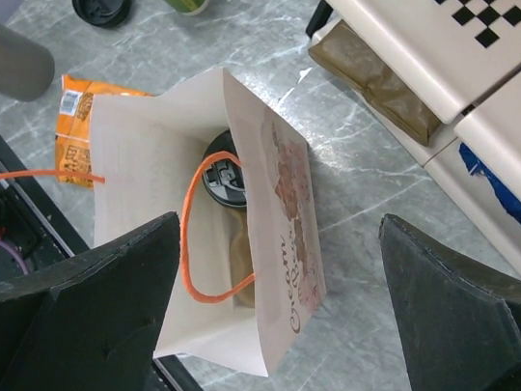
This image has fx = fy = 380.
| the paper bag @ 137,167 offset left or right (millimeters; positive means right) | -134 |
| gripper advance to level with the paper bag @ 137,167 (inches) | 5.4 |
